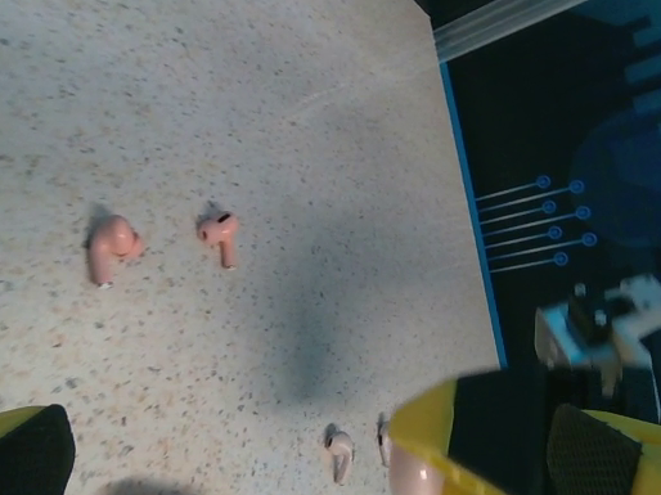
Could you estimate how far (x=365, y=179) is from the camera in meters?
0.452

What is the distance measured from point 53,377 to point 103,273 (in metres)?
0.047

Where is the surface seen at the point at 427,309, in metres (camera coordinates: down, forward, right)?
(0.062, 0.504, 0.096)

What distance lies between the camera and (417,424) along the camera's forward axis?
0.214m

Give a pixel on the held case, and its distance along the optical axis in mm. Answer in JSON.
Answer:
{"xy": [413, 476], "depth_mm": 221}

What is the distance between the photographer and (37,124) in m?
0.204

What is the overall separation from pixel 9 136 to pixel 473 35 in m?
0.722

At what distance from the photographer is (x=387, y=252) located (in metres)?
0.458

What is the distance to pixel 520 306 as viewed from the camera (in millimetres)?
718

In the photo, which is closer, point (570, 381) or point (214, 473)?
point (570, 381)

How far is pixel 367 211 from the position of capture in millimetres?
441

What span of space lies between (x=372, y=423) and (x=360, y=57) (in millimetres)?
348

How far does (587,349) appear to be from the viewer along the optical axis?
0.247m

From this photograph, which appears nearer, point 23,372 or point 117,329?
point 23,372

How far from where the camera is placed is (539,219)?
2.346ft

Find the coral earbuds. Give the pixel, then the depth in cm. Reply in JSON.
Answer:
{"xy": [113, 246], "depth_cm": 21.3}

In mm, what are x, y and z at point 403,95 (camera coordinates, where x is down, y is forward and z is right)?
(-175, 583, 83)

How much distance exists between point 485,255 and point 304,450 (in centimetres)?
51.6
